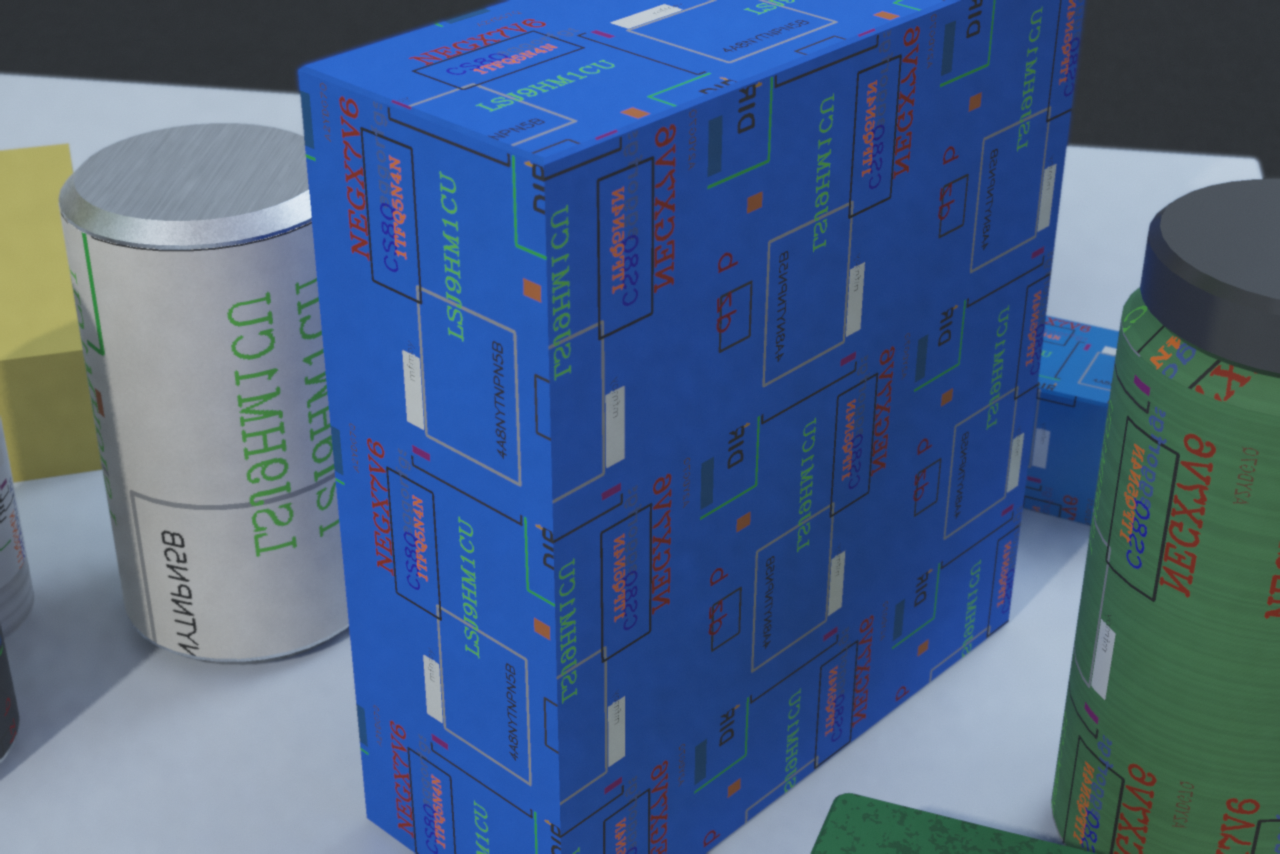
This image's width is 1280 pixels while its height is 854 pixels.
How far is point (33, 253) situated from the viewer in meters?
0.600

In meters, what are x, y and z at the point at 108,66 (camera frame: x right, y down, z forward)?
(-0.783, -0.531, 2.843)

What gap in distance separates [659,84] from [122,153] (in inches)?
6.81

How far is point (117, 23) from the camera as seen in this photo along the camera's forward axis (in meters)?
3.009

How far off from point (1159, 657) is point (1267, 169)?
2292 mm

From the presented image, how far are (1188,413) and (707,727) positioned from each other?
0.401 ft

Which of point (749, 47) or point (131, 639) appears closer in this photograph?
point (749, 47)

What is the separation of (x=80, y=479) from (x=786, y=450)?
0.256 m

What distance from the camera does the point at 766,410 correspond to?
38.2cm

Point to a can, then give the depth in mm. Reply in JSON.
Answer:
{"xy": [210, 388], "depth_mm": 441}

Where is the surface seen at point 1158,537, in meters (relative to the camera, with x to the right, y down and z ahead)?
(0.098, 0.021, 0.366)

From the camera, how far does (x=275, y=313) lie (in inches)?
17.23

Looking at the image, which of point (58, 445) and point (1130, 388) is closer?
point (1130, 388)

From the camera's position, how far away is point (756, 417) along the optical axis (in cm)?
38.0

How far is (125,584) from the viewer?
487 mm

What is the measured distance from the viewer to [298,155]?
0.456 meters

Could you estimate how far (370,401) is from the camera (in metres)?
0.370

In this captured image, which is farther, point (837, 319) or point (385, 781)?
point (385, 781)
